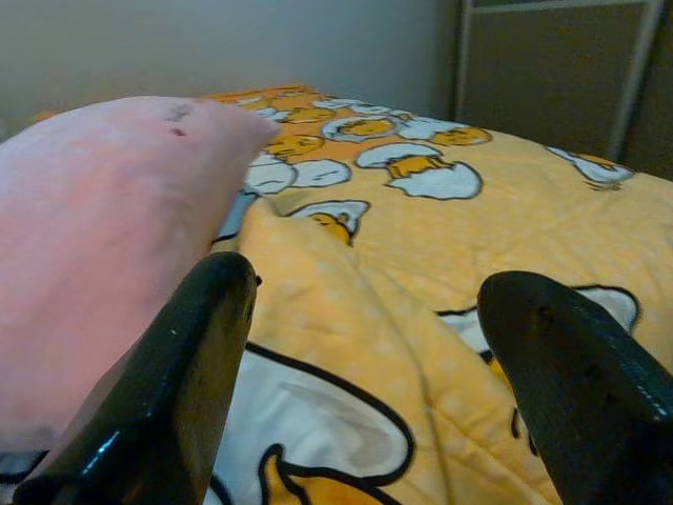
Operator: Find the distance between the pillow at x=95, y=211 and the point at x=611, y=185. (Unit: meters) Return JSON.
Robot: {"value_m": 0.570}
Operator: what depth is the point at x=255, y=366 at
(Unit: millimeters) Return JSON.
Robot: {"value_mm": 270}
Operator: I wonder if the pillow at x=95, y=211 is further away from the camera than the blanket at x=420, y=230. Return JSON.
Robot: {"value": false}
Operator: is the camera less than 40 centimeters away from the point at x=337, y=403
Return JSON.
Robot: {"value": true}
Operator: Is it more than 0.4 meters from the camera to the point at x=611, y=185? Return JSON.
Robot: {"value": true}
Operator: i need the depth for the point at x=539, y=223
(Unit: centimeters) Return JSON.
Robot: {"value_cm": 46.6}
